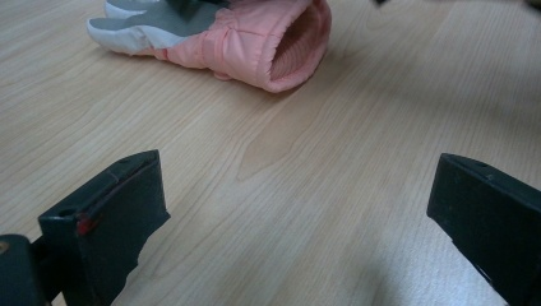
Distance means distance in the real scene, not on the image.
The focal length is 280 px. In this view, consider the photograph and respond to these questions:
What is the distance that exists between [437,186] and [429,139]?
0.078m

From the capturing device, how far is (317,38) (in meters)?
0.192

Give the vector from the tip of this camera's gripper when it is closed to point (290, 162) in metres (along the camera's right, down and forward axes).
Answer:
(0.001, -0.002, 0.039)

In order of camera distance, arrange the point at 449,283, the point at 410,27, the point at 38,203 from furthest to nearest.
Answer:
the point at 410,27, the point at 38,203, the point at 449,283

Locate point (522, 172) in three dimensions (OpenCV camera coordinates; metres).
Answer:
(0.125, 0.010, 0.137)

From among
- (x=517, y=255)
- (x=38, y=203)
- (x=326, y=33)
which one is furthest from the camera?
(x=326, y=33)

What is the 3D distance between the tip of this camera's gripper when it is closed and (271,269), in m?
0.043

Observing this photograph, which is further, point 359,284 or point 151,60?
point 151,60

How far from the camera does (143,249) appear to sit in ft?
0.419

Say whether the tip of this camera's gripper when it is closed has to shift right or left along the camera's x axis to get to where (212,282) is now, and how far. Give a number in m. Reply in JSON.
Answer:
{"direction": "left", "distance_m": 0.034}

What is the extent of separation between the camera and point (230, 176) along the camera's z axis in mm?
150

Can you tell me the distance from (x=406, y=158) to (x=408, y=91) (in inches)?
2.27

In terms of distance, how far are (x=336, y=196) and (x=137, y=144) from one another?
12.2 cm

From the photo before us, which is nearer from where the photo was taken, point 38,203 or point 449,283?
point 449,283

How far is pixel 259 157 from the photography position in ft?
0.512

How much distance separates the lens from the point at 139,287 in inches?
4.62

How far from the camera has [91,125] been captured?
0.184 metres

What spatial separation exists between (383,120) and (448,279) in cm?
9.0

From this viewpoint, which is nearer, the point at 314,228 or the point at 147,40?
the point at 314,228

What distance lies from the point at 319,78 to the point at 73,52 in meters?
0.223

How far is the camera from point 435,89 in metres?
0.179

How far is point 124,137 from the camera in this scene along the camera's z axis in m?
0.175

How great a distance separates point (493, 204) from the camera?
68 mm

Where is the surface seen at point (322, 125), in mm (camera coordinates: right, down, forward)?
(31, -17, 168)

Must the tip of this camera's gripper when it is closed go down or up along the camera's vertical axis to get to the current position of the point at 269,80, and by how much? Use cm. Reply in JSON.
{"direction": "up", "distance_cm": 5.2}

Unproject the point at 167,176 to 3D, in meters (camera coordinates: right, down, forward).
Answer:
(-0.057, 0.013, 0.153)

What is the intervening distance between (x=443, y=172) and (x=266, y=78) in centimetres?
11.2
